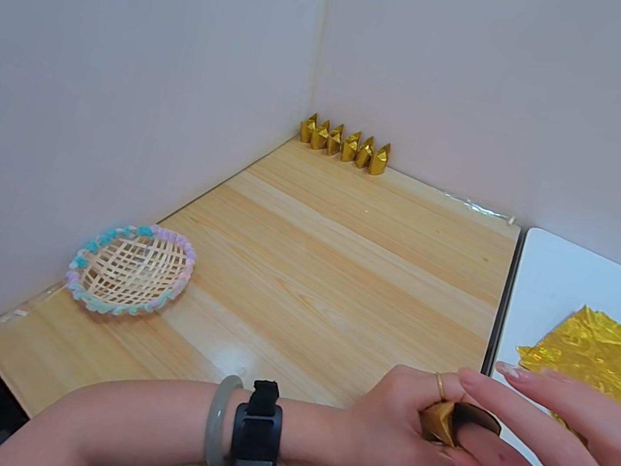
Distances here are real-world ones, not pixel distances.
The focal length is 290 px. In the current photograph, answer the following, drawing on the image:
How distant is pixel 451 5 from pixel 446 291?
30.72 inches

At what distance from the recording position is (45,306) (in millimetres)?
328

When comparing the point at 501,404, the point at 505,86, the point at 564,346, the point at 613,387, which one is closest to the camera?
the point at 501,404

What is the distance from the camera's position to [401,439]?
0.19m

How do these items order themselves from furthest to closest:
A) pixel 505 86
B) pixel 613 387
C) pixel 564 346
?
1. pixel 505 86
2. pixel 564 346
3. pixel 613 387

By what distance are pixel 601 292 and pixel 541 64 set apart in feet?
2.02

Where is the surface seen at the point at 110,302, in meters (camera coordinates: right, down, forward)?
(-0.222, 0.078, 0.326)

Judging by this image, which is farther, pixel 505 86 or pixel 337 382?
pixel 505 86

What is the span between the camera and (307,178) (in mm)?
546

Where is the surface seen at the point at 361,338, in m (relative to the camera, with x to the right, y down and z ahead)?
(0.059, 0.123, 0.342)

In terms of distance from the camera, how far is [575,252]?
460mm

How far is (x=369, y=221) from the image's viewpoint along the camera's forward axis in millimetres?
474

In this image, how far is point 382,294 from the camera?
0.39 m

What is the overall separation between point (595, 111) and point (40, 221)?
1.13 metres

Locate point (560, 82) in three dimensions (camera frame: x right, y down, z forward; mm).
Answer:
(623, -375, 731)

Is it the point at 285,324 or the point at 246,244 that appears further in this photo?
the point at 246,244

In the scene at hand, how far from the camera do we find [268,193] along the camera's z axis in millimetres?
499

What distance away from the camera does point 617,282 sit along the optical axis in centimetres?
42.9

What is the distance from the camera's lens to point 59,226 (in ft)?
1.44

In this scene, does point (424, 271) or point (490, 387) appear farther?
point (424, 271)

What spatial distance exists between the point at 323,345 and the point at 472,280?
23.9cm

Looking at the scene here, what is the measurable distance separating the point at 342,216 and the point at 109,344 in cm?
34.5

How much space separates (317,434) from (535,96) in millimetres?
948
